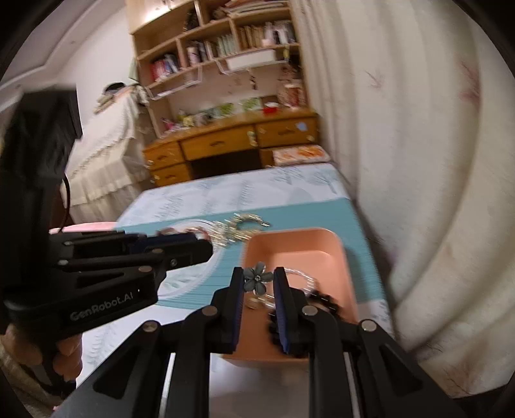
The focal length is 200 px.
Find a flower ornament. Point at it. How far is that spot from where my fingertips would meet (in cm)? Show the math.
Where the fingertips would meet: pixel (259, 275), depth ≈ 12.9 cm
Flower ornament: pixel (256, 277), depth ≈ 12.8 cm
Forward = object depth - fingertip depth = 12.8 - 12.9 = -0.1 cm
Right of the fingertips ≈ -0.2 cm
Down from the fingertips ≈ 0.1 cm
Total distance = √(forward² + right² + down²) = √((-0.1)² + (-0.2)² + 0.1²) = 0.2 cm
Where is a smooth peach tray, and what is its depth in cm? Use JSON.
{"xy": [315, 251], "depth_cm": 28.6}
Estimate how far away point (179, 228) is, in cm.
41.4
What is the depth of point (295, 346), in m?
0.063
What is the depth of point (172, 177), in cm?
127.3
